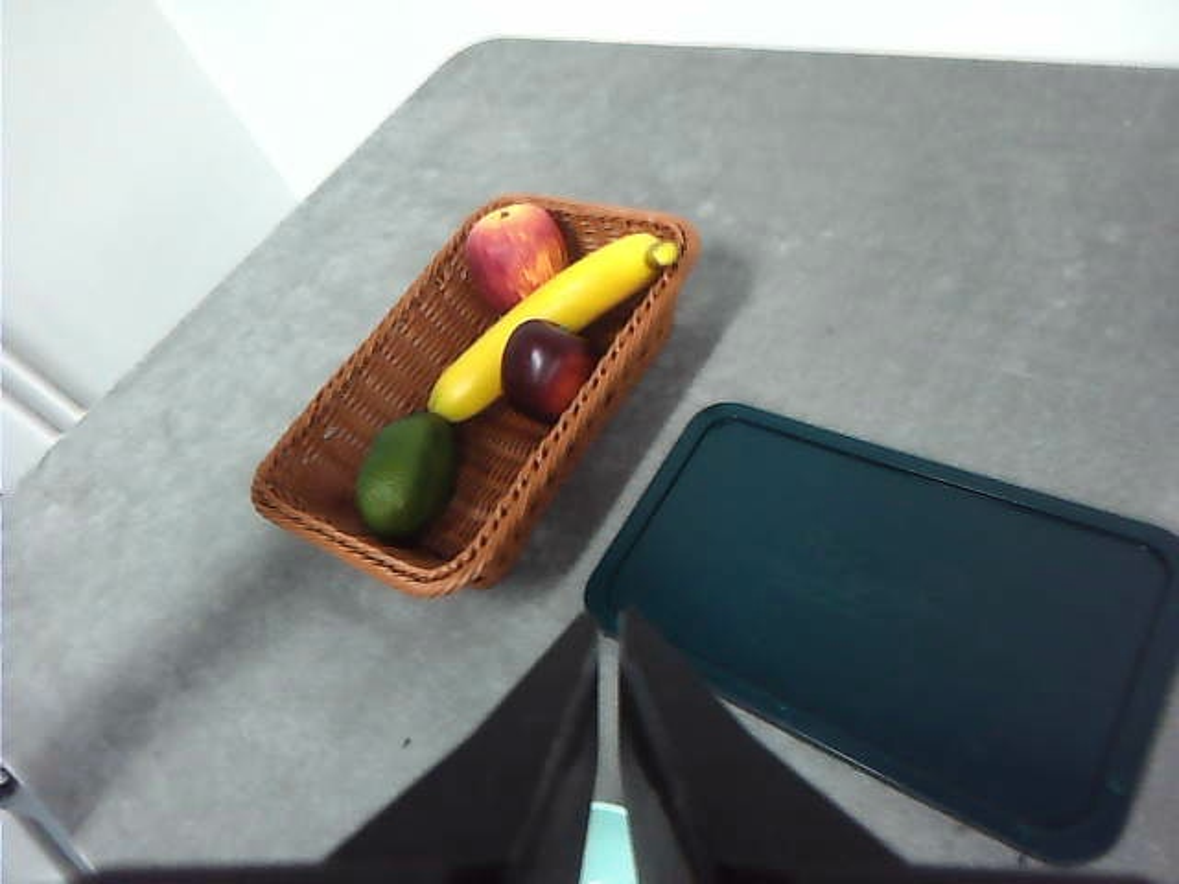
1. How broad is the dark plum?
53 millimeters
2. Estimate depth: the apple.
564 millimeters
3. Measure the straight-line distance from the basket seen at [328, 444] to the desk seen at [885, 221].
406 millimeters
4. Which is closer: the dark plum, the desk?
the dark plum
